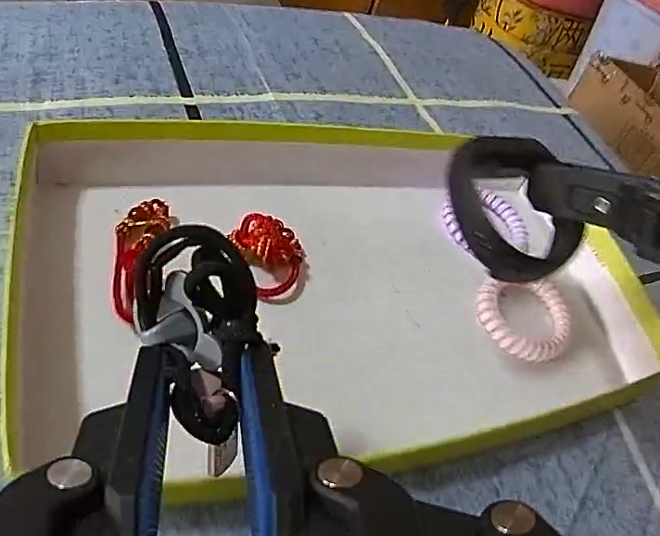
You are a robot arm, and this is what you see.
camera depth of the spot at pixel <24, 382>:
155 mm.
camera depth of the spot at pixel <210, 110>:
295 mm.
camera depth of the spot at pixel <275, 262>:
229 mm.
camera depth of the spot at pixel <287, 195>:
265 mm.
